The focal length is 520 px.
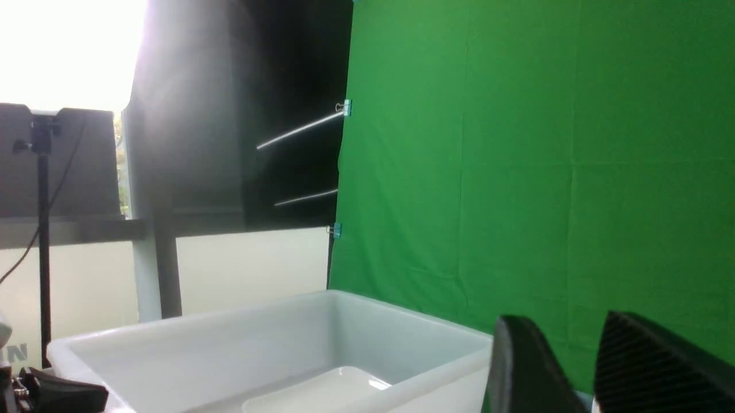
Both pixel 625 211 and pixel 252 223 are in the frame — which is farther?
pixel 252 223

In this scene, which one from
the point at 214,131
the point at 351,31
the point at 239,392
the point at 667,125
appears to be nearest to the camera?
the point at 667,125

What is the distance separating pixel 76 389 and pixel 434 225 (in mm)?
580

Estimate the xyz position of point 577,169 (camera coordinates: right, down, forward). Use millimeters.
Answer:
(272, -64, 712)

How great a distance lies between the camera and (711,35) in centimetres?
59.6

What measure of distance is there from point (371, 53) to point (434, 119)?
228 mm

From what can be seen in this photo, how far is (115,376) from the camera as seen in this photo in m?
0.72

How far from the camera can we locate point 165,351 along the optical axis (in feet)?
2.53

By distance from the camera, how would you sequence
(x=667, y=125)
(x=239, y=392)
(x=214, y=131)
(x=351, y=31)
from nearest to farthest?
(x=667, y=125) → (x=239, y=392) → (x=351, y=31) → (x=214, y=131)

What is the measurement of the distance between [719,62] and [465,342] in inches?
19.00

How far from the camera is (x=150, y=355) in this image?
756 mm

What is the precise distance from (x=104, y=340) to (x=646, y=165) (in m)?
0.74

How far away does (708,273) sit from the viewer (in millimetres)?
601

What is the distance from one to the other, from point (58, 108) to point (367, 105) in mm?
529

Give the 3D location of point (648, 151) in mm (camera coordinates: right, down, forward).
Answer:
(334, -80, 648)

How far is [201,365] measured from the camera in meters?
0.82

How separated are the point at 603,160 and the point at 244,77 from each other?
41.87 inches

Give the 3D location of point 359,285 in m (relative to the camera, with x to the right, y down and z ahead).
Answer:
(-0.037, 0.138, 1.027)

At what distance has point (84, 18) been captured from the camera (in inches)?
30.52

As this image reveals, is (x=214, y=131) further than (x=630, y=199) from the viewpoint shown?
Yes

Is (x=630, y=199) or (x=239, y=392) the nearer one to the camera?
(x=630, y=199)

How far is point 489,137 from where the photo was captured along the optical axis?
0.82 m

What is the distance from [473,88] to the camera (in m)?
0.84
